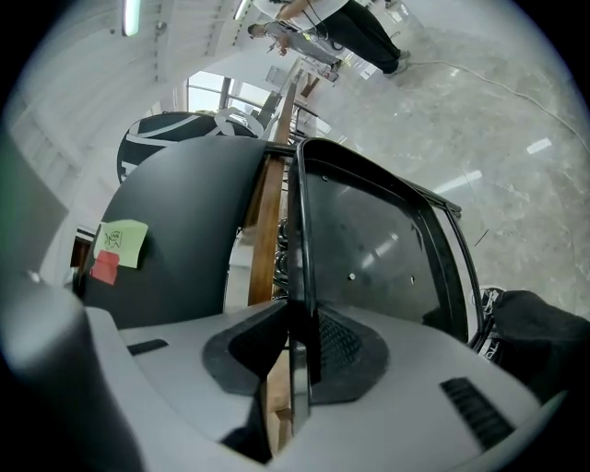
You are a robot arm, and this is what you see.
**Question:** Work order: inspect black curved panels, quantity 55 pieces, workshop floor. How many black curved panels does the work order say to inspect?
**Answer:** The work order says to inspect 55 pieces.

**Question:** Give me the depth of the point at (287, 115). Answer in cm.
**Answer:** 29.1 centimeters

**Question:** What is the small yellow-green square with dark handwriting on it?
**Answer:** A sticky note

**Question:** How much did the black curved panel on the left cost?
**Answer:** Can't tell from the photo

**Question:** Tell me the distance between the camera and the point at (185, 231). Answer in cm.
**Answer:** 13.8 centimeters

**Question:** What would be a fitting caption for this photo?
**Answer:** Gripper at a black chair frame

